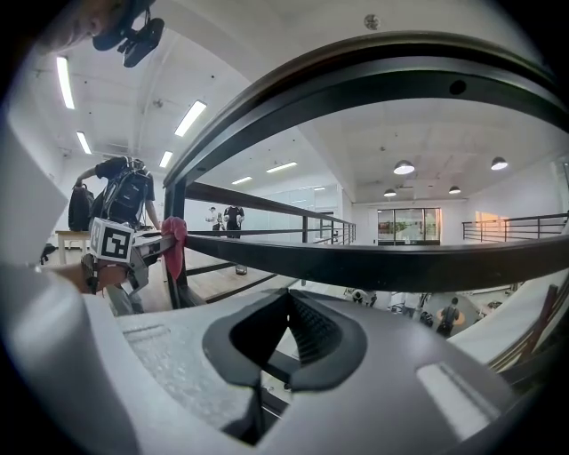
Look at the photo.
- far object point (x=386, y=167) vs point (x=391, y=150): Point (x=386, y=167).
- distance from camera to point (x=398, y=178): 4.03 m.
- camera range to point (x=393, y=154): 2.99 m.
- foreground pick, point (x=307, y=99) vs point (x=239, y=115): Point (x=307, y=99).
